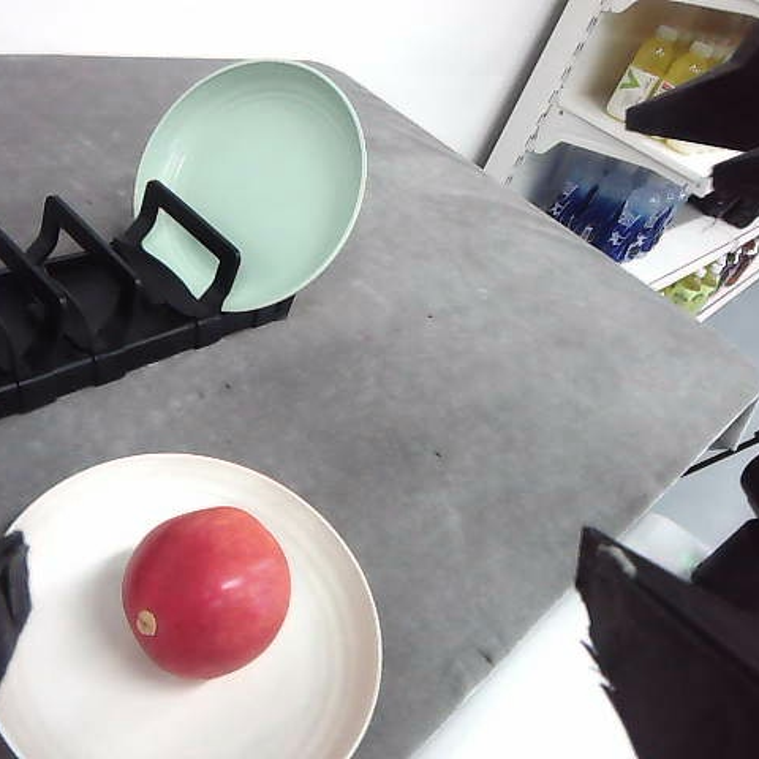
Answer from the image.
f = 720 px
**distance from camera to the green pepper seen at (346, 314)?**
can't see any green pepper

**So how far away from us is the white plate seen at (324, 587) in this picture?**
about 41.6 cm

**Give the pixel coordinates of the pomegranate.**
(207, 590)

